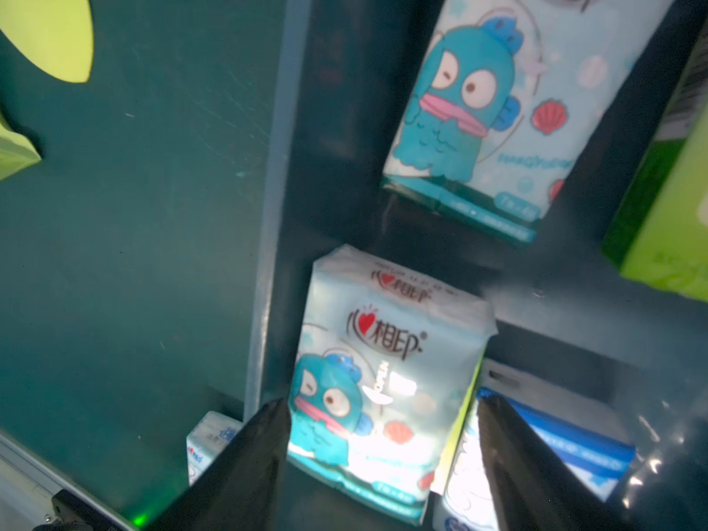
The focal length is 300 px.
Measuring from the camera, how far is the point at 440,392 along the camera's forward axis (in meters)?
0.08

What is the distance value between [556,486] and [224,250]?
0.548ft

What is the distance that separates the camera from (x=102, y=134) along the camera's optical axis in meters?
0.18

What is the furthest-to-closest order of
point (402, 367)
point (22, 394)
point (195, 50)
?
point (22, 394) → point (195, 50) → point (402, 367)

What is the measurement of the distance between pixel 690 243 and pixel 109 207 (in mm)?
275

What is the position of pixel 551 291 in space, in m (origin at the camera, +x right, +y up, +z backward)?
(0.078, -0.010, -0.112)

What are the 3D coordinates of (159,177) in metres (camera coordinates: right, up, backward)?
(-0.108, 0.046, -0.174)

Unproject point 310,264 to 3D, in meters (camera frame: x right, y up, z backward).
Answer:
(-0.013, 0.000, -0.092)

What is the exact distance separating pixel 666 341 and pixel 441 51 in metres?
0.12

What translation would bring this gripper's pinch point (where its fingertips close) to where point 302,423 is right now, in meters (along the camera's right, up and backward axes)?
(-0.025, -0.002, -0.006)

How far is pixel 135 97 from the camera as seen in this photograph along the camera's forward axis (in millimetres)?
165

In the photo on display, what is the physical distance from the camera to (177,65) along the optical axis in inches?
5.86

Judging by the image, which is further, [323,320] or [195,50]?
[195,50]

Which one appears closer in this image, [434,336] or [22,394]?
[434,336]

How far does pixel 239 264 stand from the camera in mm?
171

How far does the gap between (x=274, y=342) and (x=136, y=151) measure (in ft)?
0.51

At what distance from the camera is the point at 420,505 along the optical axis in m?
0.10

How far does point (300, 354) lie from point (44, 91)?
0.23 m

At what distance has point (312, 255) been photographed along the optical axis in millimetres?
90

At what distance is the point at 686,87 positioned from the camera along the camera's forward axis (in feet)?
0.25

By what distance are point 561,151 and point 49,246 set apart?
32.3 cm

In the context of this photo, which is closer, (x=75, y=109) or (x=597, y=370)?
(x=597, y=370)

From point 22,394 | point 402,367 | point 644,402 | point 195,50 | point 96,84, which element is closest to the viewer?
point 402,367

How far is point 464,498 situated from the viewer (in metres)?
0.12

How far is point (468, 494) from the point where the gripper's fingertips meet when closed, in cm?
5.8

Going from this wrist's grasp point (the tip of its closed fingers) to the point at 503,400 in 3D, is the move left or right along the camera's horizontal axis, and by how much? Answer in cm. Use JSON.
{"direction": "right", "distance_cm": 3.7}

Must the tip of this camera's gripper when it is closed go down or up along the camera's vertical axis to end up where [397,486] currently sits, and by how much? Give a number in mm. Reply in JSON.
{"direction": "down", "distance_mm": 18}
